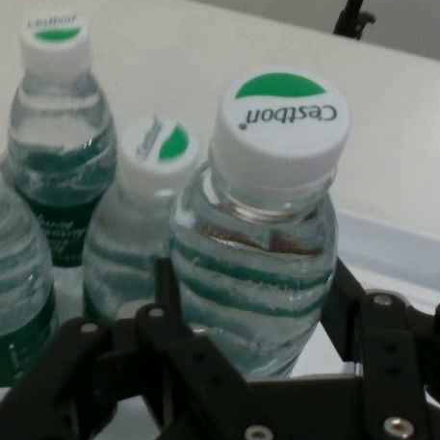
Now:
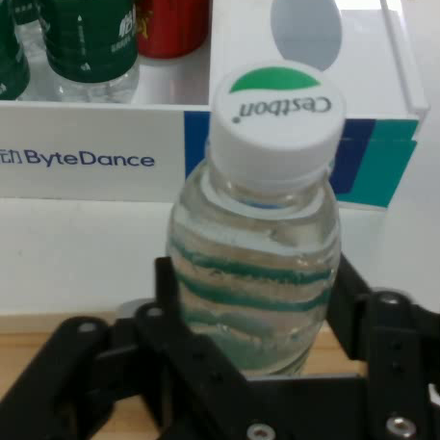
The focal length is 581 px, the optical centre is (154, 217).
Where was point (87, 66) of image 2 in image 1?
hidden
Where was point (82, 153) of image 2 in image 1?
out of view
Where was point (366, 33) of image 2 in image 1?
out of view
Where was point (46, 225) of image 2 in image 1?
out of view
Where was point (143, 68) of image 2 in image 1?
hidden
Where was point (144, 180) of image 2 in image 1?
out of view
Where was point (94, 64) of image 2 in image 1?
hidden
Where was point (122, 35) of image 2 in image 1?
hidden
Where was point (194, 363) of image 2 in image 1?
on the gripper
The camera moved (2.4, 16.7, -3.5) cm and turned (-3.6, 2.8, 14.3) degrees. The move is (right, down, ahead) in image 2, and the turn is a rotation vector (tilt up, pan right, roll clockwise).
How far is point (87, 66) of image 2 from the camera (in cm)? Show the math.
Same point in image 1: hidden, so can't triangulate
Depth by eye ≈ 36.7 cm
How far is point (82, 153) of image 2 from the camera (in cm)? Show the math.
Same point in image 1: out of view, so can't triangulate
Depth by eye ≈ 32.7 cm
